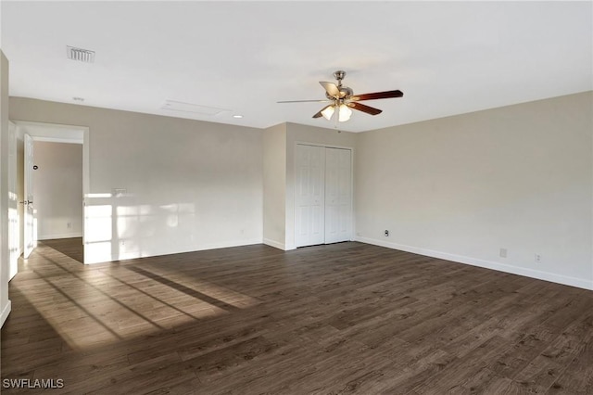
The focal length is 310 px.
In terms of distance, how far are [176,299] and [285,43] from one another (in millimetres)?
2917

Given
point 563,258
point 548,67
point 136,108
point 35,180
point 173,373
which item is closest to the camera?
point 173,373

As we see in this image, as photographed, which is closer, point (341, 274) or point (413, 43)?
point (413, 43)

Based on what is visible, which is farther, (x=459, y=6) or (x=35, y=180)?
(x=35, y=180)

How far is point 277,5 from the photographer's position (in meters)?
2.15

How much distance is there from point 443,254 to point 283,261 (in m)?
2.87

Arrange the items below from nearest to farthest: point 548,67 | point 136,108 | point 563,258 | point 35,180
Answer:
1. point 548,67
2. point 563,258
3. point 136,108
4. point 35,180

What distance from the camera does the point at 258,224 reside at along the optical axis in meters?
6.79

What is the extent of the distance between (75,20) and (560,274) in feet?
19.9

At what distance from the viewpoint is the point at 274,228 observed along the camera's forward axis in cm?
647

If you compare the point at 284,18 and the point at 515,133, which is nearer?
the point at 284,18

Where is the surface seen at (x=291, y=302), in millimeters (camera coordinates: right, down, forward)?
(-56, 1162, 3438)

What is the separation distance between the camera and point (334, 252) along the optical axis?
19.8ft

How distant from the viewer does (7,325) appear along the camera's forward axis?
2793 mm

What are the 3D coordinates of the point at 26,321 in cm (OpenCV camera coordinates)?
(-252, 115, 290)

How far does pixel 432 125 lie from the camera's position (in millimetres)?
5684

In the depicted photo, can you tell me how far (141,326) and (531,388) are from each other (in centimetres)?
305

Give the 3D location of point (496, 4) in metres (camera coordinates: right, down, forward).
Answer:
(1.37, -1.32, 2.13)

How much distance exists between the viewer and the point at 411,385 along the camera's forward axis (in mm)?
2031

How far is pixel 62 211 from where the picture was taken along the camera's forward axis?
7.36m

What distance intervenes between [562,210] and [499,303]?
1.83 m

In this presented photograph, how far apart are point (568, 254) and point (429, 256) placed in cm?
200

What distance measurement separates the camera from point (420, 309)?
3.28 meters
